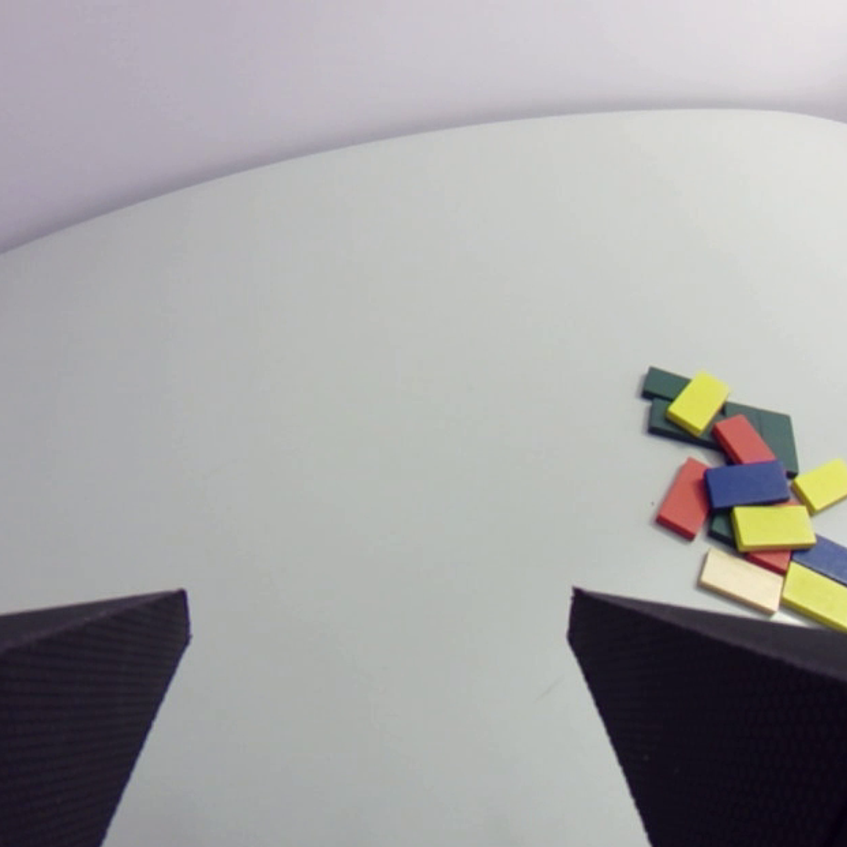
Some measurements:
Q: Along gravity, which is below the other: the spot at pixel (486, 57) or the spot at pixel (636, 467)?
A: spot at pixel (636, 467)
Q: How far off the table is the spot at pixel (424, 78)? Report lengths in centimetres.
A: 5.5
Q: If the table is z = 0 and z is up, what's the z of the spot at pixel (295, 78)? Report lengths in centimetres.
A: 7.9
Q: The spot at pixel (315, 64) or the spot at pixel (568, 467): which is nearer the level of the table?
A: spot at pixel (568, 467)
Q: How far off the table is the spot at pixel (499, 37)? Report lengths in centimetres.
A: 9.2
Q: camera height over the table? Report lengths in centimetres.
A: 23.6
